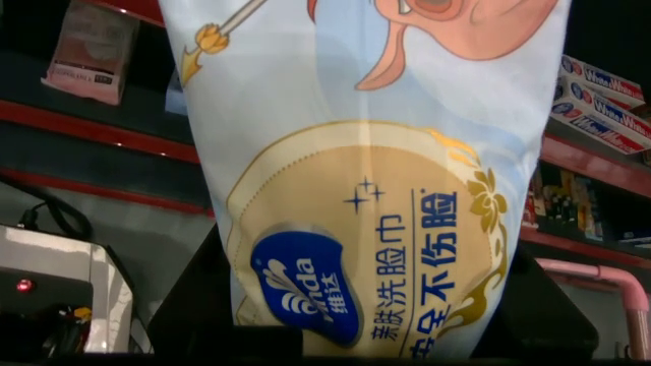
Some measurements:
Tell me how far into the scene the spot at pixel (628, 116) sits, measured from the camera. In cm, please. Return JSON.
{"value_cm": 48.8}
checking depth order, the spot at pixel (150, 215) or the spot at pixel (611, 78) nearer the camera? Return JSON.
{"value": "spot at pixel (611, 78)"}
the spot at pixel (71, 273) vs the spot at pixel (136, 237), which is further away
Return JSON.
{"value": "spot at pixel (136, 237)"}
What's the distance to the spot at pixel (639, 163) from the camera position? In cm, please. Return JSON.
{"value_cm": 54.3}
What's the spatial distance between the spot at pixel (71, 273) and the spot at pixel (611, 78)? In cm, please. Return JSON.
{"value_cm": 119.5}
depth of the spot at pixel (118, 68)
In cm, please. Return JSON.
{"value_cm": 62.9}
